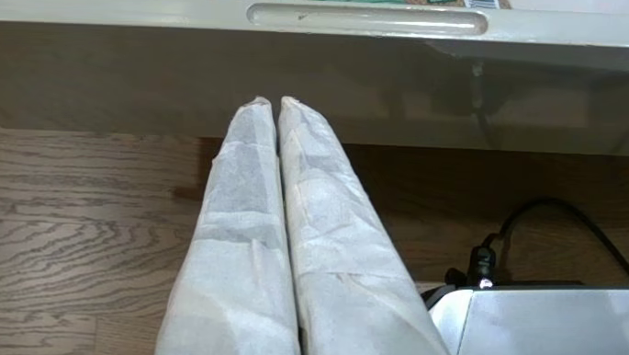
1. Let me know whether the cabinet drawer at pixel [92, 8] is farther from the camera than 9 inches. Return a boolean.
True
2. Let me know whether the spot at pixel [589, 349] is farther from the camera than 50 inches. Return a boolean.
False
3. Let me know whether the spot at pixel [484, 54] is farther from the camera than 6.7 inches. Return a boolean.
True
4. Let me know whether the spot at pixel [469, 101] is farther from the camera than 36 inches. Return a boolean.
False
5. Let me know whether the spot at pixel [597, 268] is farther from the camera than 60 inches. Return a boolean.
False
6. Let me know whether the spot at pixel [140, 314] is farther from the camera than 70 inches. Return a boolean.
False
